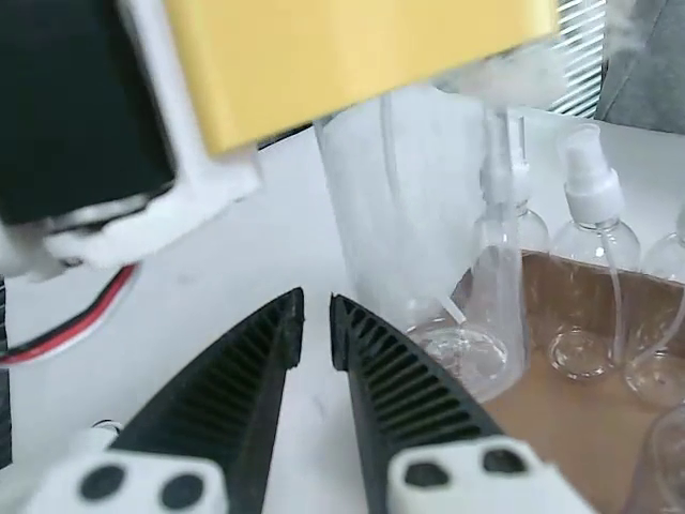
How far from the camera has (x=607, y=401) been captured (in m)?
0.28

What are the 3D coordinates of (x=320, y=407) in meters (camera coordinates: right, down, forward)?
(-0.011, 0.110, 0.343)

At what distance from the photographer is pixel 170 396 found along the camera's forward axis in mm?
96

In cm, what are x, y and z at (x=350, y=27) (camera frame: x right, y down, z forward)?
(0.2, -3.7, 8.1)

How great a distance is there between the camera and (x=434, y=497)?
7.1 centimetres

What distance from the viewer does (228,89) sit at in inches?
3.09

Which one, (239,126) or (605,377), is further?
(605,377)

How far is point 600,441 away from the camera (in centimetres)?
26.4

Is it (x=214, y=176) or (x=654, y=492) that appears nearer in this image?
(x=214, y=176)

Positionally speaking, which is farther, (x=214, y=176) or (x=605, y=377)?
(x=605, y=377)

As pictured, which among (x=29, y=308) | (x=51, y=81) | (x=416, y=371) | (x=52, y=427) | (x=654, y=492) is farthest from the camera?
(x=29, y=308)

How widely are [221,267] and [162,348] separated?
0.413 ft

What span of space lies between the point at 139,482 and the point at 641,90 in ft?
1.78

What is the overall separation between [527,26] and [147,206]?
0.08 m

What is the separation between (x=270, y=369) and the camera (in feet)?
0.36

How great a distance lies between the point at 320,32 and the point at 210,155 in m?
0.03

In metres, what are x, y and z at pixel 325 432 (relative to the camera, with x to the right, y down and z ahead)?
(-0.007, 0.120, 0.324)

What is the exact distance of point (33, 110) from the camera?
0.08 metres

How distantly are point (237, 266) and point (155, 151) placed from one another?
1.530ft

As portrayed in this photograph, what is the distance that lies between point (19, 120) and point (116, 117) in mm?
14

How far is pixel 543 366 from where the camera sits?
314mm

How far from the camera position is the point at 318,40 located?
80 millimetres

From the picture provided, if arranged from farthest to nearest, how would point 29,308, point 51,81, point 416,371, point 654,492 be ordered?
point 29,308
point 654,492
point 416,371
point 51,81
